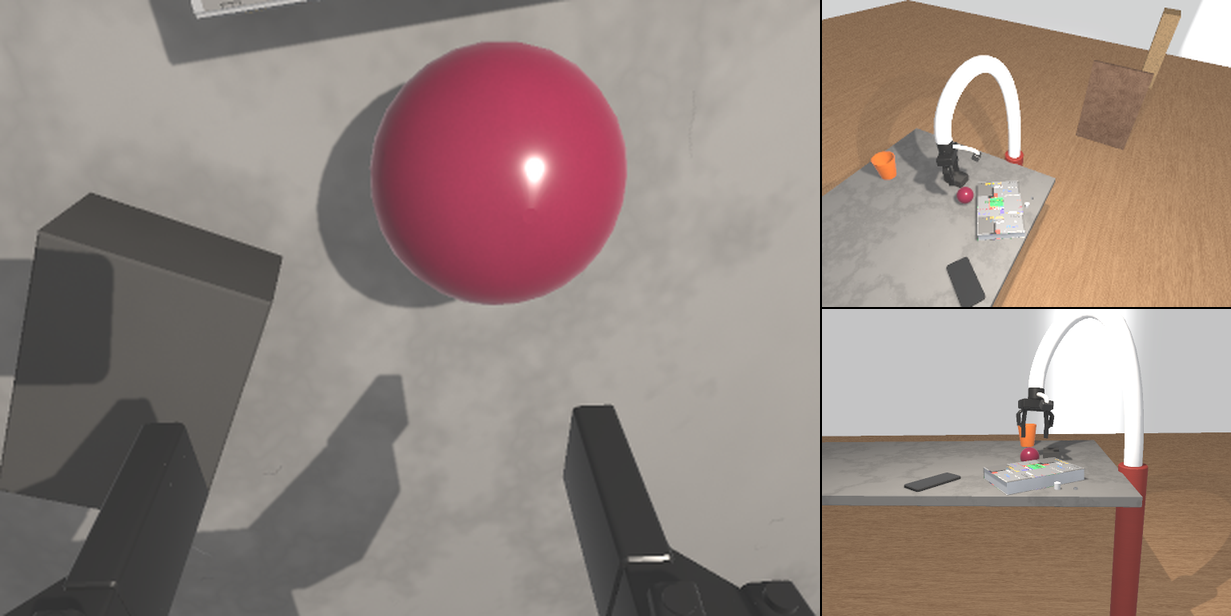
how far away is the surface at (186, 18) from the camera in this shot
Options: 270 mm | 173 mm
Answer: 173 mm
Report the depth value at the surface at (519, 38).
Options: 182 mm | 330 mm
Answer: 182 mm
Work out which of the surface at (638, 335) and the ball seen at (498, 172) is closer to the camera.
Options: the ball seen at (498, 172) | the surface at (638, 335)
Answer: the ball seen at (498, 172)
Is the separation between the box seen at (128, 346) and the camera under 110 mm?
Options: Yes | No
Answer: No
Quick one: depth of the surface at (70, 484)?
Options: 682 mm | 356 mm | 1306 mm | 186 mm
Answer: 186 mm
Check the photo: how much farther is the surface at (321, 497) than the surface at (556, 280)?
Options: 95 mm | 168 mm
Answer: 95 mm
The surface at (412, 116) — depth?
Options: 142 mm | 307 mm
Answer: 142 mm
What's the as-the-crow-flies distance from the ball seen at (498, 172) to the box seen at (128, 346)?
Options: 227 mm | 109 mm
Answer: 109 mm
